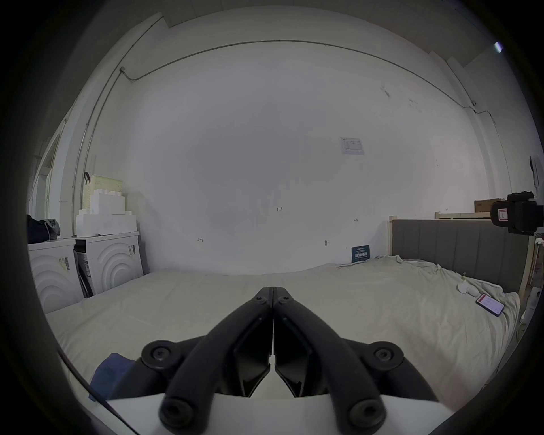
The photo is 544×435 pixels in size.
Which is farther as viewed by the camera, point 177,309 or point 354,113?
point 354,113

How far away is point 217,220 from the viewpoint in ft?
3.89

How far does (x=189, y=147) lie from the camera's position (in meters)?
1.19

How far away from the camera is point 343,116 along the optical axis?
1.18 m

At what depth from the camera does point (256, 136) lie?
1186 mm

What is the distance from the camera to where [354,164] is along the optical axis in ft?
3.88

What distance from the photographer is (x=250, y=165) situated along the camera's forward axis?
3.890 ft

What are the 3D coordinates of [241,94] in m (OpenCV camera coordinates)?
(-0.287, -1.150, 1.188)

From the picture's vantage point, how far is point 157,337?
0.35m

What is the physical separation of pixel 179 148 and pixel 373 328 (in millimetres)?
1722

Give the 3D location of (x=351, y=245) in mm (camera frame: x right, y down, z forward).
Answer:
(635, 224, 1176)

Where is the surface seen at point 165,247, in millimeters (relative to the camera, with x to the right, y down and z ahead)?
(-936, 259, 1189)

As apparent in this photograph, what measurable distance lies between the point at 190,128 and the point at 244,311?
62.55 inches

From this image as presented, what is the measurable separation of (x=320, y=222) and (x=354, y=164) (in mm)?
575

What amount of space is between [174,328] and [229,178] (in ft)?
3.42

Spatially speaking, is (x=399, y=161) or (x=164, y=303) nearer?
(x=164, y=303)

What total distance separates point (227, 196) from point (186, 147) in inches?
24.11

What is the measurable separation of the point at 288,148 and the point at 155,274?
4.733 feet

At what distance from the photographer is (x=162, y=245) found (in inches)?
46.85

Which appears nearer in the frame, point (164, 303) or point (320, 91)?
point (164, 303)

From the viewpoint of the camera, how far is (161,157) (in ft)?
3.92
